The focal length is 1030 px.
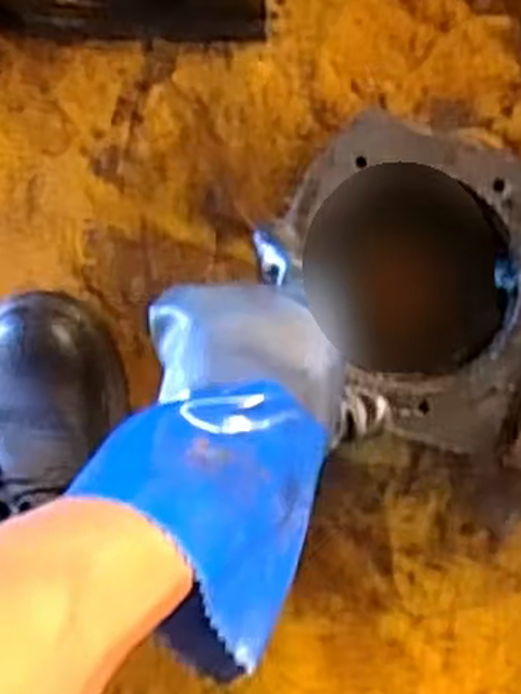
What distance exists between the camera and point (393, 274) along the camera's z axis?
0.62 m

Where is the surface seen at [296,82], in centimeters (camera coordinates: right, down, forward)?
(2.3, -16.6, 64.8)

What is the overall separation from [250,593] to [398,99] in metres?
0.34

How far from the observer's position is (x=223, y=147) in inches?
25.83

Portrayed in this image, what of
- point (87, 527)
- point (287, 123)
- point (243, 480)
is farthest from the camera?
point (287, 123)

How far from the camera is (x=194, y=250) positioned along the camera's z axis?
66.5 centimetres

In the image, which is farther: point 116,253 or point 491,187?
point 116,253

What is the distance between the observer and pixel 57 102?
66.7 cm

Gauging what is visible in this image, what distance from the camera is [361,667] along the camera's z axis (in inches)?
26.15

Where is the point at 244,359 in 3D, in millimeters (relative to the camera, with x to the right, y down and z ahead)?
(-8, 6, 500)

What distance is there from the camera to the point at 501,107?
63.3 centimetres

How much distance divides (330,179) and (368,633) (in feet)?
0.96

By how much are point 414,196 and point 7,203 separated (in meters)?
0.27

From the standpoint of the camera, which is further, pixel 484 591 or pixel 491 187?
pixel 484 591

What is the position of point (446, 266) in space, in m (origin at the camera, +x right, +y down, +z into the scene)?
(0.112, -0.048, 0.618)

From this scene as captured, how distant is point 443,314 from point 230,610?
0.867 ft

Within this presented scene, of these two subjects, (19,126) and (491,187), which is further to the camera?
(19,126)

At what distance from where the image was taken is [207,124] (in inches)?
25.87

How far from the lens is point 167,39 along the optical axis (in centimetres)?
65.4

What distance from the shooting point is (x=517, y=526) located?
0.65 metres

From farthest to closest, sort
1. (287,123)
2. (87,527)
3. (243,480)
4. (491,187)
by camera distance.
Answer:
1. (287,123)
2. (491,187)
3. (243,480)
4. (87,527)

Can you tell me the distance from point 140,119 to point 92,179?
5.0 cm

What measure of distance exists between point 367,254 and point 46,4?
234 mm
